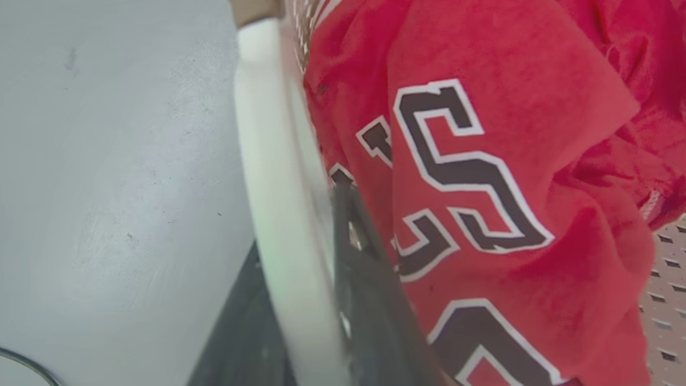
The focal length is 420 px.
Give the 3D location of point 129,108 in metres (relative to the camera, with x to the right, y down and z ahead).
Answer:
(-0.193, -0.076, 0.364)

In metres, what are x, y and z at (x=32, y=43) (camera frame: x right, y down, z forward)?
(-0.285, -0.137, 0.358)

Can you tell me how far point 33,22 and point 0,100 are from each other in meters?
0.08

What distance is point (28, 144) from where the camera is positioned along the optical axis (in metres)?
0.37

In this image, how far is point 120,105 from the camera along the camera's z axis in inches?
14.35

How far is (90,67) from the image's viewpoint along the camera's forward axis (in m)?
0.36

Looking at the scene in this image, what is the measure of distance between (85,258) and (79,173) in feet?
0.26

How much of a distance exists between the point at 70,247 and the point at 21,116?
0.434 feet

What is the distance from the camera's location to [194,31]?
1.221 feet

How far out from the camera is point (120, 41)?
0.36 meters

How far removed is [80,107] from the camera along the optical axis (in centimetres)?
36.6

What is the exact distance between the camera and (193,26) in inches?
14.62

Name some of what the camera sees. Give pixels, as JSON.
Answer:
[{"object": "white side handle", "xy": [276, 156]}]

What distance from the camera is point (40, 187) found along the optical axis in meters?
0.37
